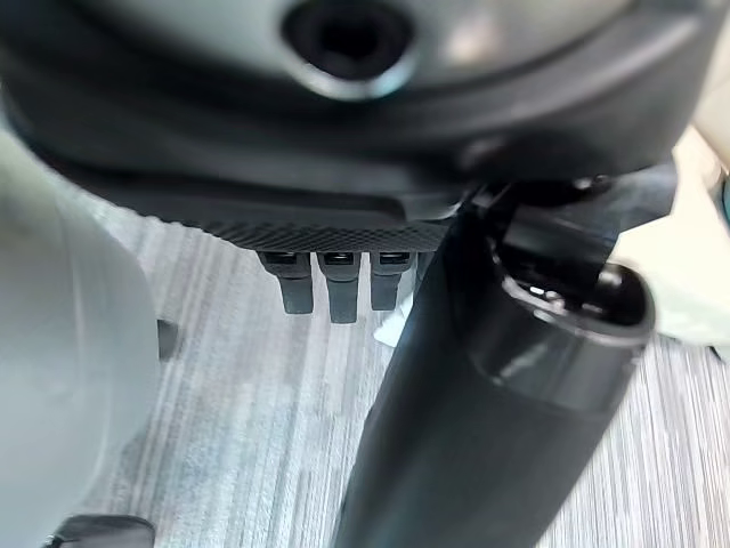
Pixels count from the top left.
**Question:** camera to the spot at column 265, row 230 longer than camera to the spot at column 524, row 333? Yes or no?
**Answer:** yes

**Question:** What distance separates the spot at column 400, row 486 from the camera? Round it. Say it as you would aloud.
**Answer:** three inches

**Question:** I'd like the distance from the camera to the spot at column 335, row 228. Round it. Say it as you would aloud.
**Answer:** three inches

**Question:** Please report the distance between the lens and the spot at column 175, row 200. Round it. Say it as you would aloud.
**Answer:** three inches

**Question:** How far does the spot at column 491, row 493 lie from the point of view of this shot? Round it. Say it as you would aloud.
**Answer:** three inches

